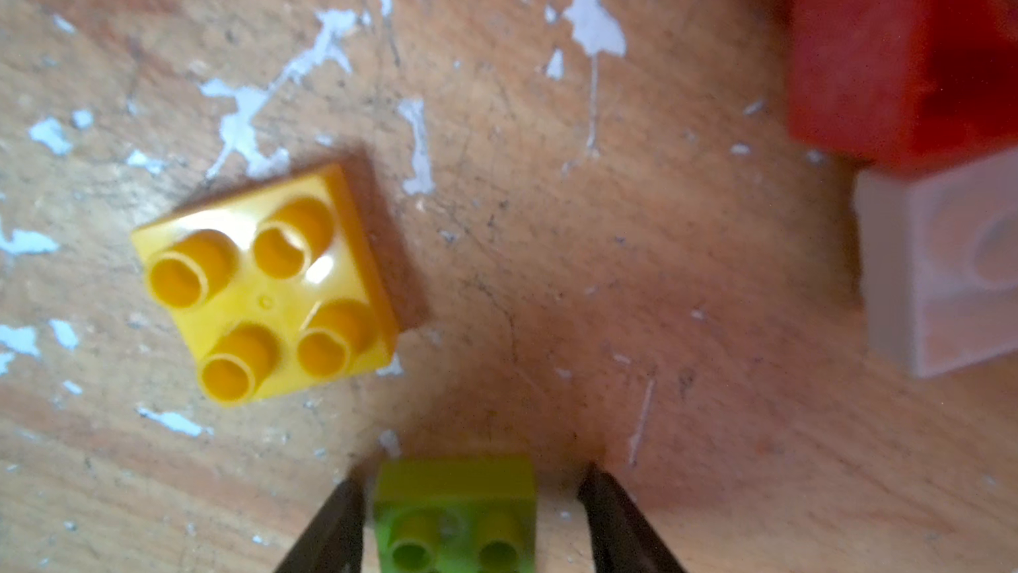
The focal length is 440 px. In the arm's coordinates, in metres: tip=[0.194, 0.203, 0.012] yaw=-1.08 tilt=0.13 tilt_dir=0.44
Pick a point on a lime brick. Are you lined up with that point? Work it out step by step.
Lime brick: pixel (457, 546)
Where the gripper would land: (478, 500)
Gap right in the image ≈ -0.005 m
Gap up in the image ≈ -0.002 m
Image right, in the arm's axes = (cos(yaw), sin(yaw)) = (cos(-1.08), sin(-1.08)) = (0.471, -0.882)
Image up, in the arm's axes = (-sin(yaw), cos(yaw)) = (0.882, 0.471)
Move = gap right × image right + gap up × image up = -0.005 × (0.471, -0.882) + (-0.002) × (0.882, 0.471) = (-0.004, 0.003) m
Goal = tip + move = (0.194, 0.203) + (-0.004, 0.003) = (0.190, 0.206) m
Length of the move = √((-0.004)² + 0.003²) = 0.005 m
Lined up (within 0.02 m)? 0.005 < 0.02, so yes
